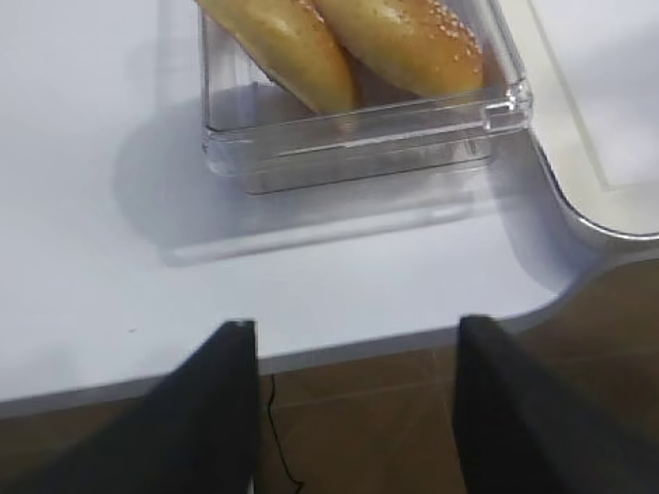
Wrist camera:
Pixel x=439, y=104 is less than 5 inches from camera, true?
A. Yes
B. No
B. No
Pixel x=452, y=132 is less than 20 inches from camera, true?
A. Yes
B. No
A. Yes
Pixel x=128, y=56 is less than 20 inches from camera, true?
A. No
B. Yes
B. Yes
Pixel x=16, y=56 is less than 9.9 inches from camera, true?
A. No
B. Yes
A. No
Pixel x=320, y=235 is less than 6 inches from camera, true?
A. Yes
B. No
B. No
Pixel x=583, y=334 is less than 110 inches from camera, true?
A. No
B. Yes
B. Yes
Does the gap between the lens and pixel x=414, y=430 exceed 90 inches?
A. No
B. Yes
A. No
